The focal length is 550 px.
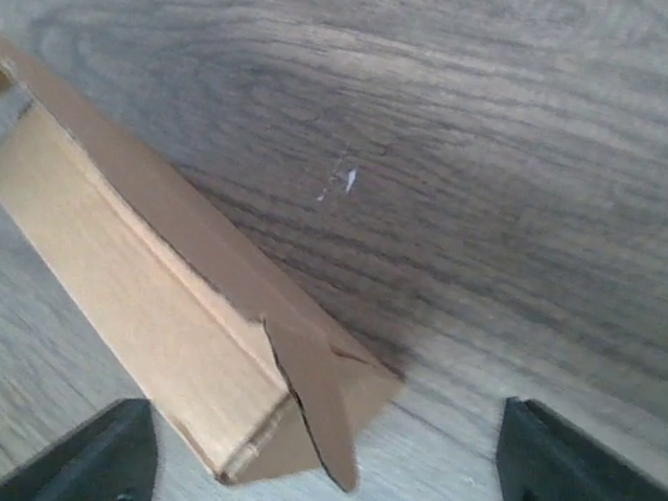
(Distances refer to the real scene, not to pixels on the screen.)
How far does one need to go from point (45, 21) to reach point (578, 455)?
448mm

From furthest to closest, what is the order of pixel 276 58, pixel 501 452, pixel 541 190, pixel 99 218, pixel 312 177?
1. pixel 276 58
2. pixel 312 177
3. pixel 541 190
4. pixel 99 218
5. pixel 501 452

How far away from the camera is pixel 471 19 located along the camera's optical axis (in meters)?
0.274

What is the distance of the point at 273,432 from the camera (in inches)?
6.45

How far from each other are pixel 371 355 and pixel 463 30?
0.166m

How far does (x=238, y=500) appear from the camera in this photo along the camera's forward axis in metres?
0.252

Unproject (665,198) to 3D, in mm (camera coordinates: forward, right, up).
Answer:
(223, 133, 21)

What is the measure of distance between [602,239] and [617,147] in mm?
41

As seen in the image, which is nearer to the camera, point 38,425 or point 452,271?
point 452,271

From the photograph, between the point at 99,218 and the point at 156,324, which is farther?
the point at 99,218

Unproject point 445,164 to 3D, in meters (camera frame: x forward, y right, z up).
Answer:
(0.259, 0.052, 0.040)

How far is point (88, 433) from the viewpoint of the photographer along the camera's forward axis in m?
0.077

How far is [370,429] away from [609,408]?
0.310 ft

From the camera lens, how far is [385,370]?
0.763ft

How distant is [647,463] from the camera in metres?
0.203

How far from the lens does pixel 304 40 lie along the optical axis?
306mm

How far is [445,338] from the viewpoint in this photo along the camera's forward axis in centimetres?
23.9

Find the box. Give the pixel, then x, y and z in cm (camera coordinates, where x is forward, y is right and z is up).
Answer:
(152,304), at (18.3, -6.1, -1.8)
